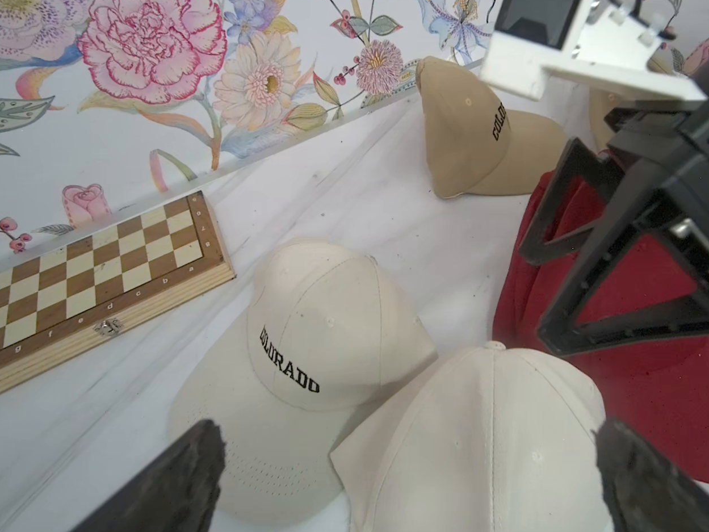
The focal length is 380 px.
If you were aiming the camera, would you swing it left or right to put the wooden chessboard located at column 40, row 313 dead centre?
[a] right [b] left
b
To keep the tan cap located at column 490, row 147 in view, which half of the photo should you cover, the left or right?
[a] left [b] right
a
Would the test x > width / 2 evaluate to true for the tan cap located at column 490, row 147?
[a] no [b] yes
b
